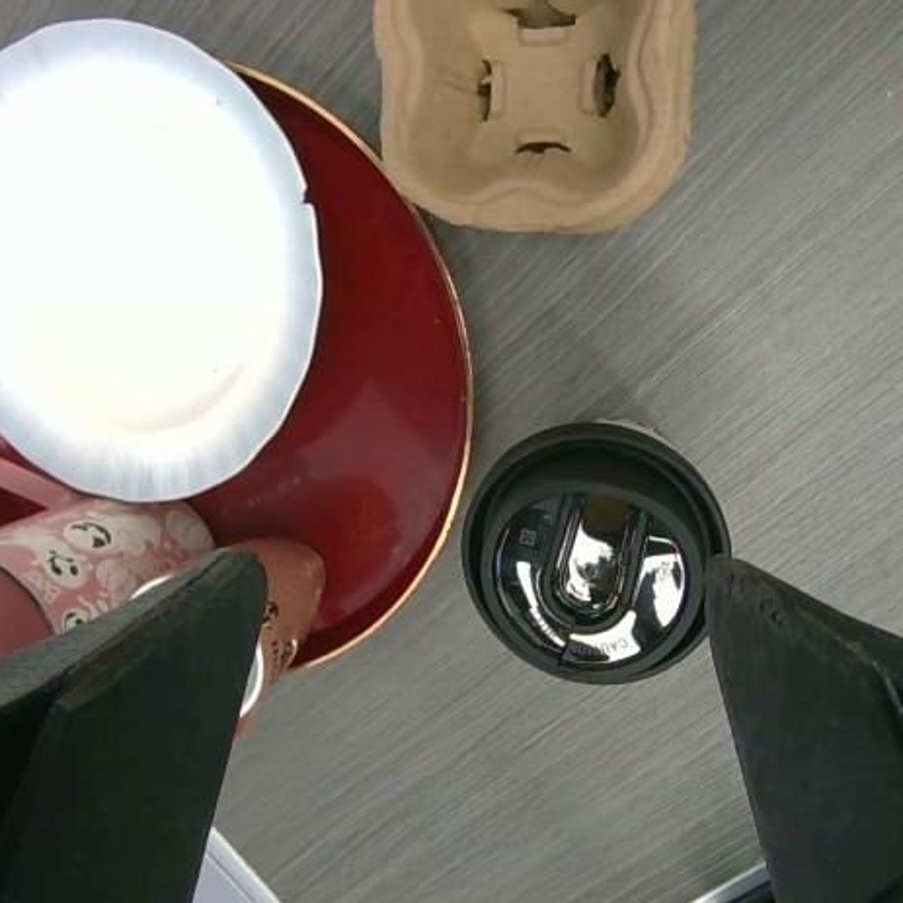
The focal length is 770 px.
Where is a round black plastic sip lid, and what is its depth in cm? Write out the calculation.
Pixel: (595, 552)
Edge pixels: (553, 673), (630, 426)
Size in pixels = √((630 − 553)² + (673 − 426)²) = 259 px
Physical size ≈ 8.4 cm
Depth = focal length × physical size ÷ size in pixels = 770 × 8.4 ÷ 259 = 25.0 cm
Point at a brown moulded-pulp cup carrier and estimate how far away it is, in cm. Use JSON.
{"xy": [537, 108], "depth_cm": 29.7}
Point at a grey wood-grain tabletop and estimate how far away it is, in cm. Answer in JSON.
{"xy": [888, 295], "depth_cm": 31.5}
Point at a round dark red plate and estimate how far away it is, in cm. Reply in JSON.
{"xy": [391, 391], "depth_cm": 36.8}
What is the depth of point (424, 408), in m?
0.366
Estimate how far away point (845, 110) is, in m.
0.304
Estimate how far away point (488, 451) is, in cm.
36.8
